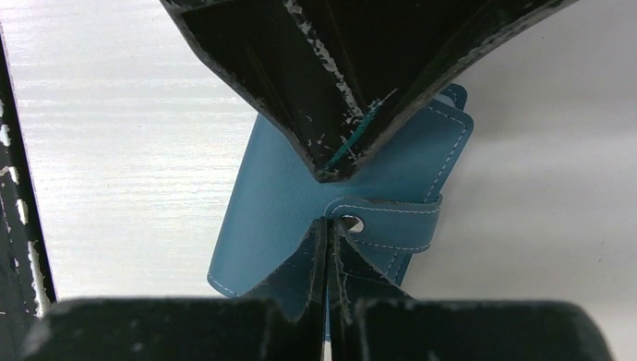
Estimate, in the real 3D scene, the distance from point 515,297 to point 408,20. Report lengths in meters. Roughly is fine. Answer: 0.14
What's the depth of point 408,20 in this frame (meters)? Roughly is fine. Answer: 0.08
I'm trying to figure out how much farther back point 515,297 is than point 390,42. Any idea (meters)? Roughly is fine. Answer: 0.09
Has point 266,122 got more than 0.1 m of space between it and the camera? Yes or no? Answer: Yes.
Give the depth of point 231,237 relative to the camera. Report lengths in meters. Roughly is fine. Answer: 0.16
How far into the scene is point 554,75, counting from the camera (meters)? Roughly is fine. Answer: 0.15
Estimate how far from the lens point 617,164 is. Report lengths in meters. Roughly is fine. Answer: 0.16
